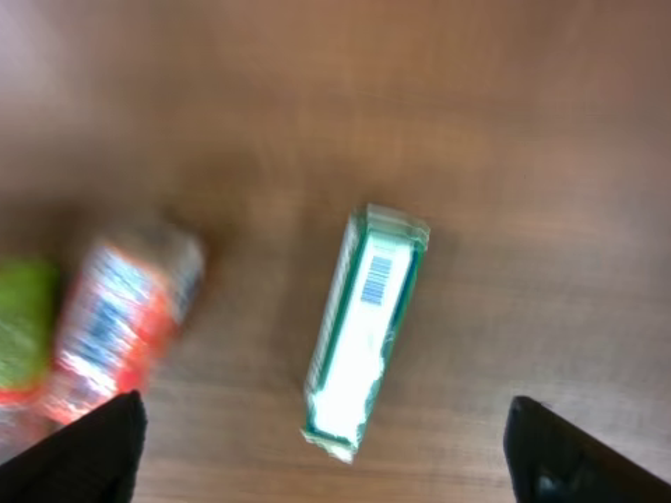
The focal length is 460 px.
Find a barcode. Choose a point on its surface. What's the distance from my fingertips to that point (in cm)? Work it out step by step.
Where the fingertips would meet: pixel (322, 416), depth ≈ 9.5 cm
Barcode: pixel (379, 267), depth ≈ 17.0 cm
Forward = object depth - fingertip depth = 17.0 - 9.5 = 7.5 cm
Right of the fingertips ≈ 2.1 cm
Down from the fingertips ≈ -2.8 cm
Distance = √(forward² + right² + down²) = √(7.5² + 2.1² + (-2.8)²) = 8.3 cm
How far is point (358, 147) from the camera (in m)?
0.190
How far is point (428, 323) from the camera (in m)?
0.209
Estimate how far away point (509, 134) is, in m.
0.188
